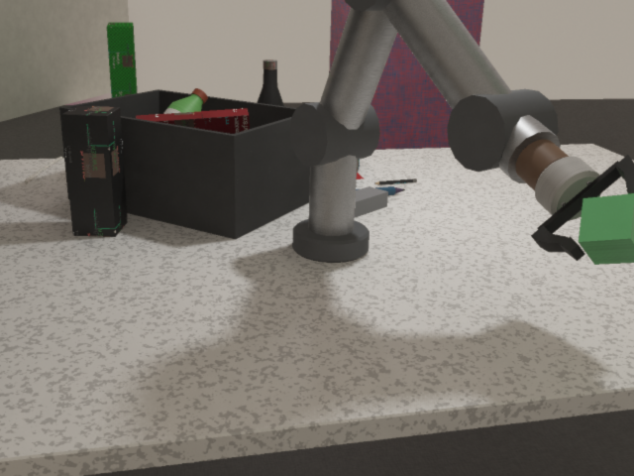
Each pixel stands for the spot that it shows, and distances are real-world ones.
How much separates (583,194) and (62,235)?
80.4 cm

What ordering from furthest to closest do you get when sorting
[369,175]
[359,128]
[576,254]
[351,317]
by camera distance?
[369,175]
[359,128]
[351,317]
[576,254]

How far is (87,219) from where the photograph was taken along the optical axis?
116.8 cm

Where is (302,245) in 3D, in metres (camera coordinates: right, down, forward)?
(-0.022, 0.011, 1.108)

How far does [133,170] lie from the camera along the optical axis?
125.0 centimetres

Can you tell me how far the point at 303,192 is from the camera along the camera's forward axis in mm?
1348

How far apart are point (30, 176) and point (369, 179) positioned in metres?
0.691

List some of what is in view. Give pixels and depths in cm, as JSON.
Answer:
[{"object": "block", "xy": [614, 229], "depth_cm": 71.8}, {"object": "box", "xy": [95, 171], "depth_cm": 113.9}]

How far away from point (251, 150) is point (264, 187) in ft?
0.273

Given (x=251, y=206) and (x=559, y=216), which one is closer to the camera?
(x=559, y=216)

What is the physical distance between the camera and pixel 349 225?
43.99 inches

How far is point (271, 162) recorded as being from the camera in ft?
4.039

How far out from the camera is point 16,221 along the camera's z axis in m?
1.234

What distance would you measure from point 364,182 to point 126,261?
59.4cm

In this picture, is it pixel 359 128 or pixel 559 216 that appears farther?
pixel 359 128

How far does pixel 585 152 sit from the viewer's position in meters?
1.833

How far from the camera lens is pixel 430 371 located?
812mm

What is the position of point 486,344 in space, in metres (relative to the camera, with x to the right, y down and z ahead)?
(0.204, 0.128, 0.874)
